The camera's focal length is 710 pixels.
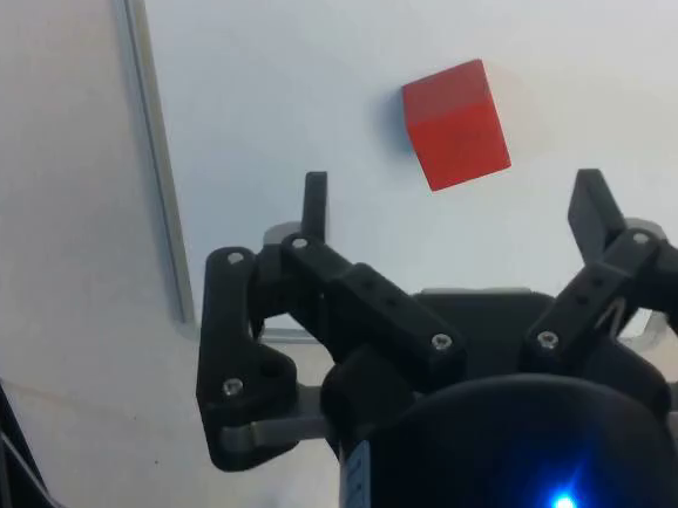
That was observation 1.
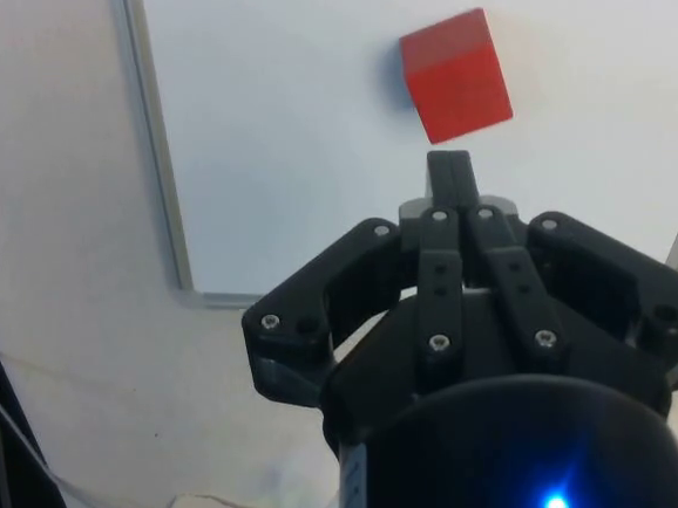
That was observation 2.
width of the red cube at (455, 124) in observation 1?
Just about 4.9 cm.
